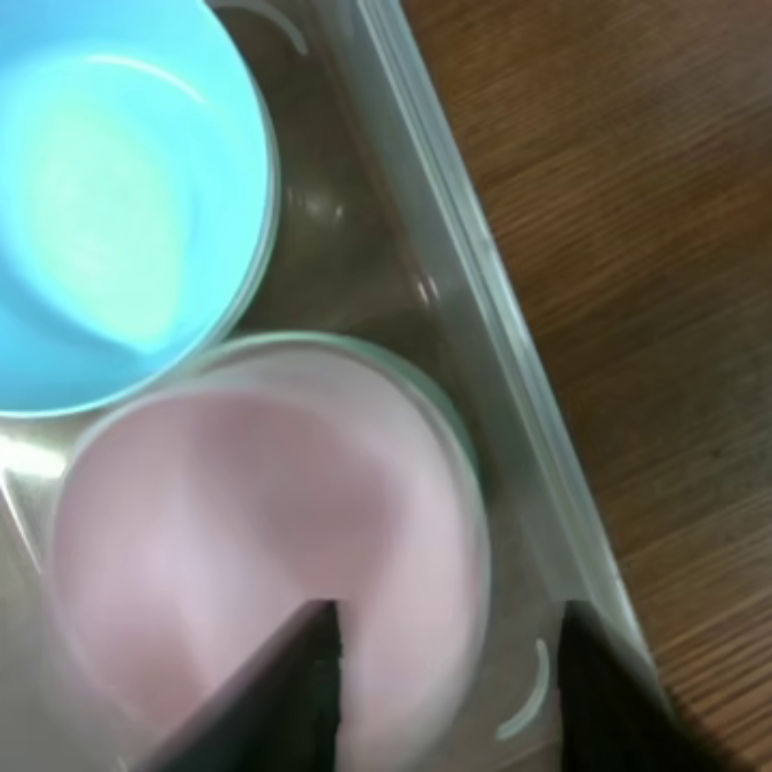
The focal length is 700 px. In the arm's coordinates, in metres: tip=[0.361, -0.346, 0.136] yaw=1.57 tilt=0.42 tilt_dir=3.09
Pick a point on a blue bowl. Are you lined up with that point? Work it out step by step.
Blue bowl: at (20, 151)
Spot straight below the gripper: (441, 469)
Error right in the image ≈ -0.125 m
Error up in the image ≈ 0.098 m
Image right, in the arm's axes = (cos(yaw), sin(yaw)) = (cos(1.57), sin(1.57)) = (0.001, 1.000)
Image up, in the arm's axes = (-sin(yaw), cos(yaw)) = (-1.000, 0.001)
Move = error right × image right + error up × image up = -0.125 × (0.001, 1.000) + 0.098 × (-1.000, 0.001) = (-0.098, -0.125) m
Target = tip + move = (0.361, -0.346) + (-0.098, -0.125) = (0.263, -0.471) m
Distance to move = √((-0.098)² + (-0.125)²) = 0.159 m
Lined up (within 0.02 m)? 0.159 ≥ 0.02, so no
